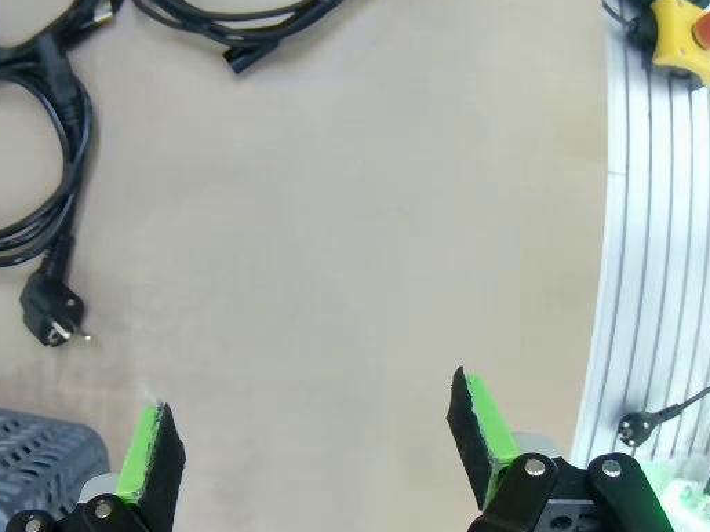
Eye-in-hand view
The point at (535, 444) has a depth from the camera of 105 millimetres.
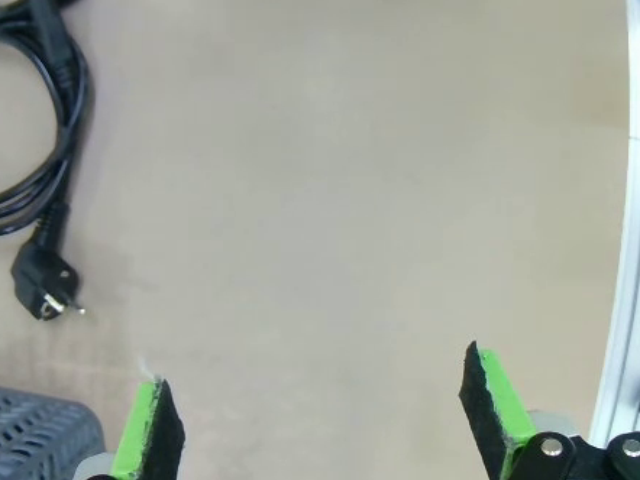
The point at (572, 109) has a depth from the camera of 279 millimetres.
